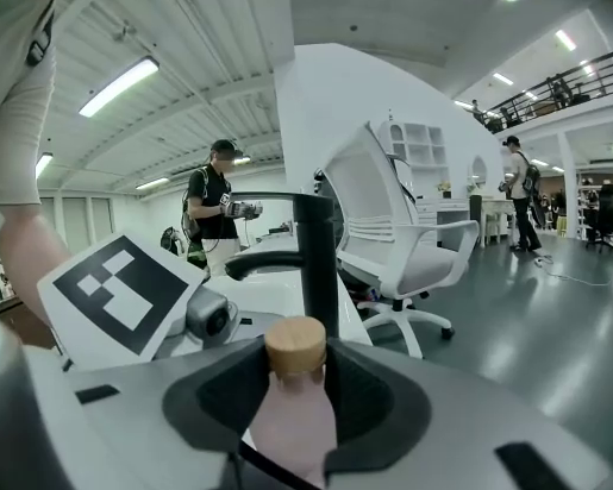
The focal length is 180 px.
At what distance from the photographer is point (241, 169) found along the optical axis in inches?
178.58

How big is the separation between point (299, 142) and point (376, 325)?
5.512 ft

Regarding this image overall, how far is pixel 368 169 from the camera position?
22.14 inches

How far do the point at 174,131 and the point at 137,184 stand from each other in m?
2.57

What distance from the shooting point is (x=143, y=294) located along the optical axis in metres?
0.07

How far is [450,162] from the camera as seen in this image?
7.446 feet

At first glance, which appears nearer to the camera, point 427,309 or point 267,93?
point 427,309

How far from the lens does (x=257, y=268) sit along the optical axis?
0.18m

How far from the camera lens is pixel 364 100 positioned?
219.8 centimetres

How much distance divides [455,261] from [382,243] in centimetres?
30.3

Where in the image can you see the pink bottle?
(294, 425)

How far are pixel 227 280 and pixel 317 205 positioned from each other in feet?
1.63

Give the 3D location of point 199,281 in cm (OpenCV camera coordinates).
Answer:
(-7.0, 2.4, 10.5)

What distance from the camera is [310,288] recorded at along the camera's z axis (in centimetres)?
18.7

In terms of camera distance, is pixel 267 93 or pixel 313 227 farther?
pixel 267 93

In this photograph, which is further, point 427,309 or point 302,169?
point 302,169

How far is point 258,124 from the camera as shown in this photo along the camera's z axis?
10.320 feet

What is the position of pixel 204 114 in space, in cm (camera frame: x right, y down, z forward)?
(-170.4, -224.3, 241.6)
